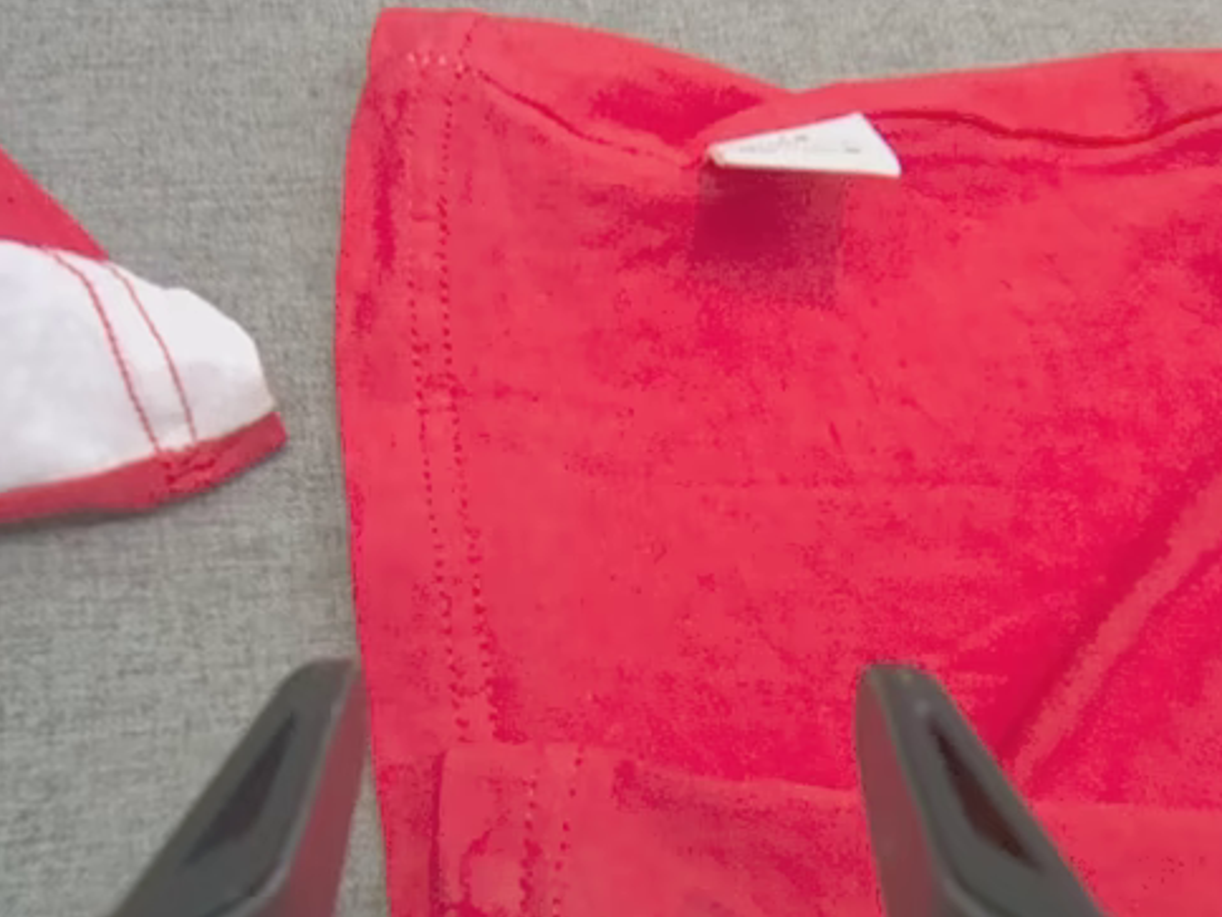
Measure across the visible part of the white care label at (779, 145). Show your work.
Physical size ≈ 2.7 cm
Edge pixels: (713, 145), (887, 145)
Size in pixels = 887 - 713 = 174 px
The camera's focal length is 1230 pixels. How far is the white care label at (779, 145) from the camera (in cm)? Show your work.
Distance = focal length × physical size / size in pixels = 1230 × 2.7 / 174 = 19.1 cm
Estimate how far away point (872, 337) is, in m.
0.198
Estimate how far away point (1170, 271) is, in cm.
20.5
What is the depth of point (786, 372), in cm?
19.4
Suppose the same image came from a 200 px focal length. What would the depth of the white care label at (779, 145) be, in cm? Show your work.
Distance = focal length × physical size / size in pixels = 200 × 2.7 / 174 = 3.1 cm
